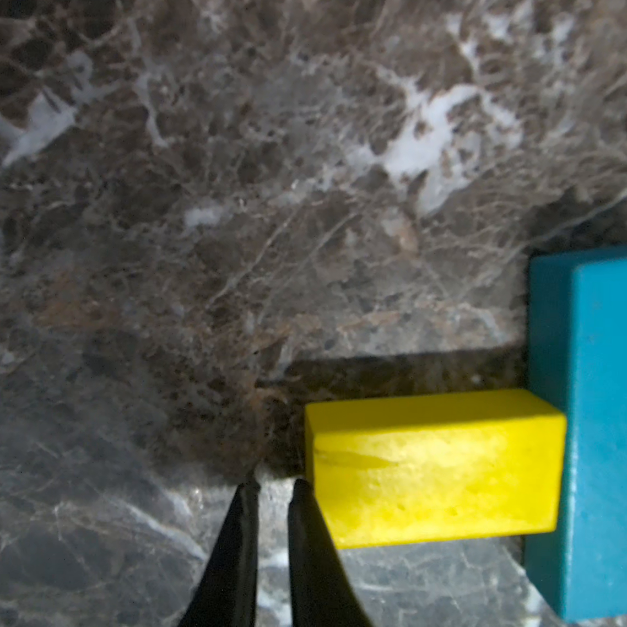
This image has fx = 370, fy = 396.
**Question:** For alignment with the yellow block at <432, 467>, would you move the gripper left or right?
**Answer:** right

**Question:** By how much should the gripper move forward to bring its tips level with the blue block at <612, 300>?
**Answer:** around 0.9 cm

**Question:** I'm trying to aim at the blue block at <612, 300> — tell me the sideways and up/down shift.
**Answer:** right: 7.6 cm; up: 4.9 cm

**Question:** Given the wrist camera frame, should the end effector be moved up or down to point directly at the yellow block at <432, 467>?
**Answer:** up

